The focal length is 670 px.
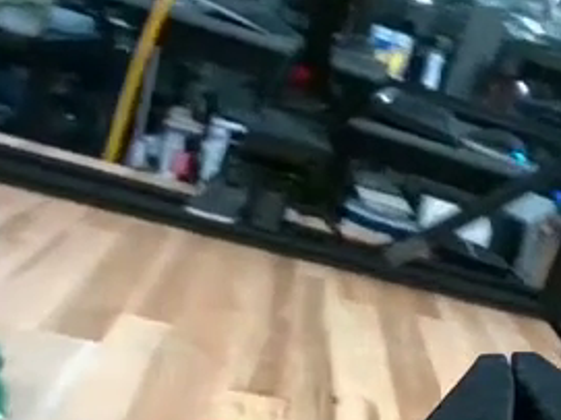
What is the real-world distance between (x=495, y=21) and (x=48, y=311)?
3.208 metres

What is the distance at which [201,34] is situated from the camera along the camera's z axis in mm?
1171

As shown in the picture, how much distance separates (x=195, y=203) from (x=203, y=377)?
13.00 inches

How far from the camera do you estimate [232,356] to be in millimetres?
523

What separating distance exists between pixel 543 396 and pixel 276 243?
2.271 ft

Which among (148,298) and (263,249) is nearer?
(148,298)

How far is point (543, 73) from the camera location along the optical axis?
328.2 centimetres

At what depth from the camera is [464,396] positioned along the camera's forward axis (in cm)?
8.1

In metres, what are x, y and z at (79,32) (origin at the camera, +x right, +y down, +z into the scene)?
(-0.576, -0.523, 2.219)

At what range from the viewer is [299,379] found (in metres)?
0.513

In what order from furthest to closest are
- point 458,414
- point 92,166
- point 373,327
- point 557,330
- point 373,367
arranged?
1. point 92,166
2. point 557,330
3. point 373,327
4. point 373,367
5. point 458,414

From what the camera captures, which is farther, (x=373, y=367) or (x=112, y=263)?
(x=112, y=263)

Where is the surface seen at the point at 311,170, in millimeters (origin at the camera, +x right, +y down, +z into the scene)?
(37, -43, 755)

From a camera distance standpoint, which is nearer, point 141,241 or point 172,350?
point 172,350

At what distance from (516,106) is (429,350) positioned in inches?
118.03

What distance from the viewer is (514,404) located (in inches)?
3.09

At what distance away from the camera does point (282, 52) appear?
3.777ft

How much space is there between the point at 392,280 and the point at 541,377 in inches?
27.46

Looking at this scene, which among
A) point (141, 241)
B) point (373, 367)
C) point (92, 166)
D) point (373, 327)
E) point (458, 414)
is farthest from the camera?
point (92, 166)

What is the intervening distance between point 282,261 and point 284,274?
3.5 centimetres

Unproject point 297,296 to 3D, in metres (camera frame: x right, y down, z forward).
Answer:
(0.018, 0.085, 0.664)

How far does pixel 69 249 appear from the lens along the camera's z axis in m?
0.648

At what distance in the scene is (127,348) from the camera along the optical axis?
50.5 centimetres
